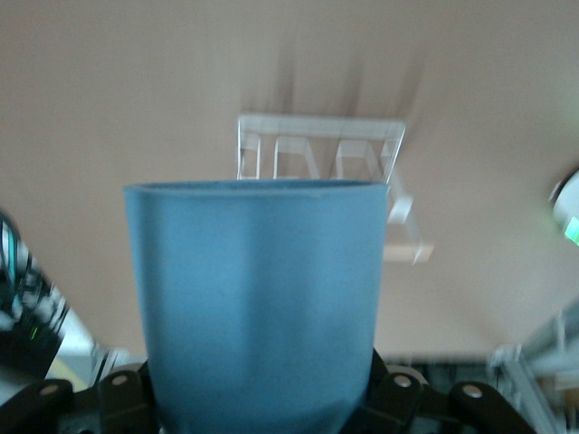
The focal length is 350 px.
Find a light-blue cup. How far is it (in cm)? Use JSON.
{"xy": [258, 273], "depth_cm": 8.1}
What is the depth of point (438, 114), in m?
0.477
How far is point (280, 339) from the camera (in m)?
0.088
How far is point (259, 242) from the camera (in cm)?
7.9
